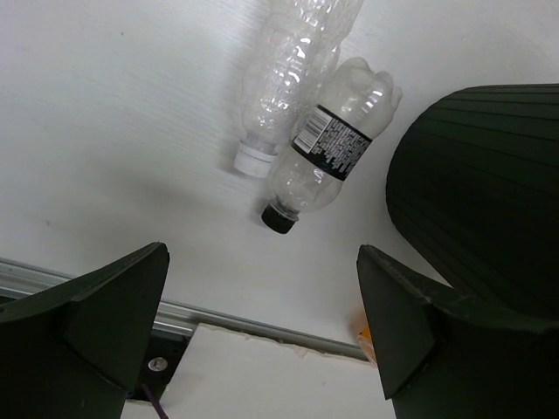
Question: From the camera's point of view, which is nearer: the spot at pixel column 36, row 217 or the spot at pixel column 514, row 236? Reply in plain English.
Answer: The spot at pixel column 514, row 236, by the look of it.

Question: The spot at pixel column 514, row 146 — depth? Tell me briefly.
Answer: Around 21.5 centimetres.

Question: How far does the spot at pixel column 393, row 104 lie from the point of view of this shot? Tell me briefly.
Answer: Around 26.0 centimetres.

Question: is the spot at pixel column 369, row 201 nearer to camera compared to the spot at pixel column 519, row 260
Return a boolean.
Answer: False

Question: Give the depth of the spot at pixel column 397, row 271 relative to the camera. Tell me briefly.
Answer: 10.7 centimetres, roughly.

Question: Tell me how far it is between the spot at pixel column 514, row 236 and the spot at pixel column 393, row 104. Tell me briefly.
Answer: Around 12.5 centimetres.

